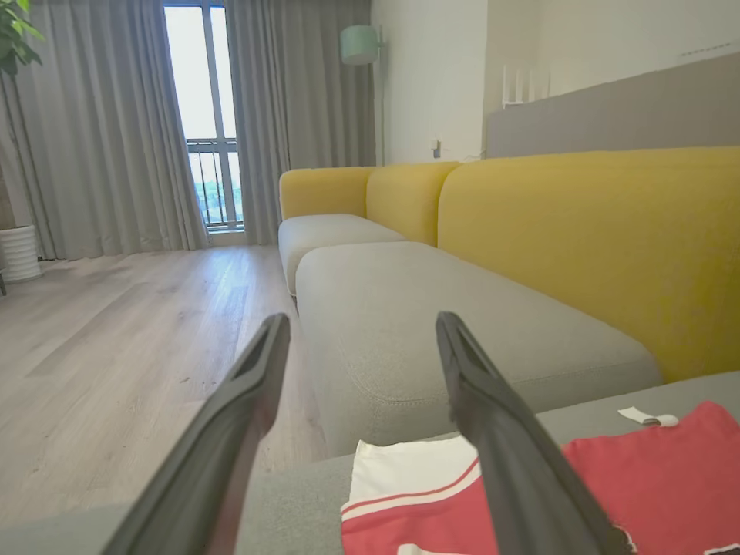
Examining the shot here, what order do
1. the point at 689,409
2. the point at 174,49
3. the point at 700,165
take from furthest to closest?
the point at 174,49
the point at 700,165
the point at 689,409

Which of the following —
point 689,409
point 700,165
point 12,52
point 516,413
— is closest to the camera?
point 516,413

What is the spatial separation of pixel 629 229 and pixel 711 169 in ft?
0.526

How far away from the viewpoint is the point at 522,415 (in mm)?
70

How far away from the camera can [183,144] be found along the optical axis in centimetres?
317.2

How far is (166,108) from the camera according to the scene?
3.073 meters

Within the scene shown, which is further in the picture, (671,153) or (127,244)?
(127,244)

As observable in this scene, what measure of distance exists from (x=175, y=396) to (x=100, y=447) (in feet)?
0.796

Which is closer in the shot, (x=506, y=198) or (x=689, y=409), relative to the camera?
(x=689, y=409)

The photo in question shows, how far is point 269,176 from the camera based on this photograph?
3.383 m

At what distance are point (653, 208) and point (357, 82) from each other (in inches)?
125.71

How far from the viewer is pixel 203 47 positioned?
3.178 metres

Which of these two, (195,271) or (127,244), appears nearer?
(195,271)

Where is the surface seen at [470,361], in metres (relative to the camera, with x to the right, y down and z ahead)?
(0.022, 0.019, 0.083)

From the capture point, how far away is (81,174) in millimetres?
3007

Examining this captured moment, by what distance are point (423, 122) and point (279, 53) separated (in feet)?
5.271

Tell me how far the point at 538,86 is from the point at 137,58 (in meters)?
3.006

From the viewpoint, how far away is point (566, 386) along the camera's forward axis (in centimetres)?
58.3

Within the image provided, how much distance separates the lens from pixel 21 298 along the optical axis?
81.50 inches

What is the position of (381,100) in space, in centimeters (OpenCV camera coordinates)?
(9.4, -150.6, 326.7)

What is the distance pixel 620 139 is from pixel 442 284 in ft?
2.358

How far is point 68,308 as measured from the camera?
6.179 feet

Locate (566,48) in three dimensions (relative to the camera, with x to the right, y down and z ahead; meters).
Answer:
(0.827, -0.968, 1.614)
